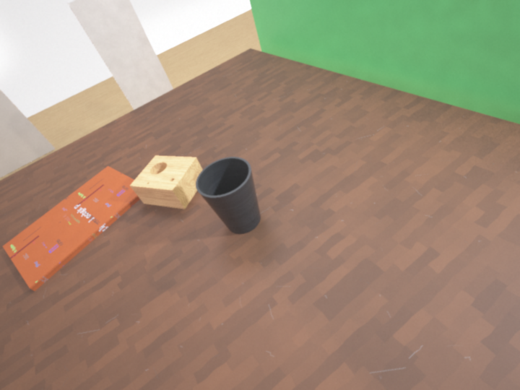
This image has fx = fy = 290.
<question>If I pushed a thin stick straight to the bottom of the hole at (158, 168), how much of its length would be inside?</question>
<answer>1.7 centimeters.</answer>
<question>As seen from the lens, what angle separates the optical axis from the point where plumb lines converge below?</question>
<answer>46 deg.</answer>
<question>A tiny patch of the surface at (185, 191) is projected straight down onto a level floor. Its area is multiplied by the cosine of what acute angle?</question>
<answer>90 deg.</answer>
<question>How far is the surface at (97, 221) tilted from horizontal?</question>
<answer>0 deg.</answer>
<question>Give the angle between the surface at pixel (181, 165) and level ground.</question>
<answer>0 deg.</answer>
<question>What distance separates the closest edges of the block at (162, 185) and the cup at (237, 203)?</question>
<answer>8.3 centimeters.</answer>
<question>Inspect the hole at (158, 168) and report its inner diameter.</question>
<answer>3.3 centimeters.</answer>
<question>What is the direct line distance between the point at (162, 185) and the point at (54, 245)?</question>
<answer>22.3 centimeters.</answer>
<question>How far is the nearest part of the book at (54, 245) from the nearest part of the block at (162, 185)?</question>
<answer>0.9 centimeters.</answer>
